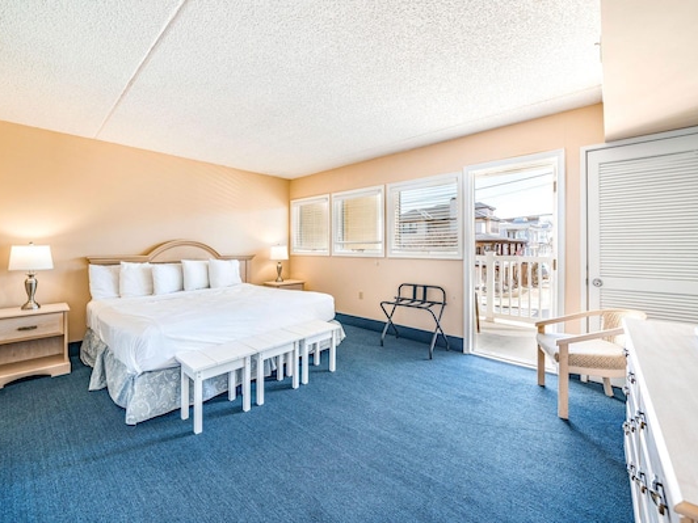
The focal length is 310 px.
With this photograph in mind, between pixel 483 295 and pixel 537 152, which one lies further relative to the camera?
pixel 483 295

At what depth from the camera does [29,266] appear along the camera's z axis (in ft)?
9.49

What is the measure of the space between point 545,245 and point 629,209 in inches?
108

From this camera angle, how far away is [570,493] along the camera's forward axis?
171cm

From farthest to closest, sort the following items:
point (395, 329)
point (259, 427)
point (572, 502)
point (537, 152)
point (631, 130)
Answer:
point (395, 329) → point (537, 152) → point (631, 130) → point (259, 427) → point (572, 502)

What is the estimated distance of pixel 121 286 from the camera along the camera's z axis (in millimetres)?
3550

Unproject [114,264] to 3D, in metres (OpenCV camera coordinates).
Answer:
(-3.02, 0.03, 3.86)

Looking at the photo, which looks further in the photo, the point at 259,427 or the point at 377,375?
the point at 377,375

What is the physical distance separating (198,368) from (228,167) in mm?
3900

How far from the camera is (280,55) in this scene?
222 cm

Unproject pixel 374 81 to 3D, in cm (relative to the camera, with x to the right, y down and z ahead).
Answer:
(20, -149, 262)

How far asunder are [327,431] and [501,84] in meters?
3.07

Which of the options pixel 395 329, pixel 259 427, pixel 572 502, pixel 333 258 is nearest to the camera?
pixel 572 502

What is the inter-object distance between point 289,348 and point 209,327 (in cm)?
71

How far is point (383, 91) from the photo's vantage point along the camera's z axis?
2.78 m

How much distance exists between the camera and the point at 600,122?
304 cm

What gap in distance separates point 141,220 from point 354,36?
3.69m

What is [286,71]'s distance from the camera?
94.9 inches

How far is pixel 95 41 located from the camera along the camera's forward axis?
201 cm

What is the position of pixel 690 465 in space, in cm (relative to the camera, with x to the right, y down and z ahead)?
(69, 42, 68)

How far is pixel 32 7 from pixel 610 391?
16.2 ft

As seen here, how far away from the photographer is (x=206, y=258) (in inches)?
188
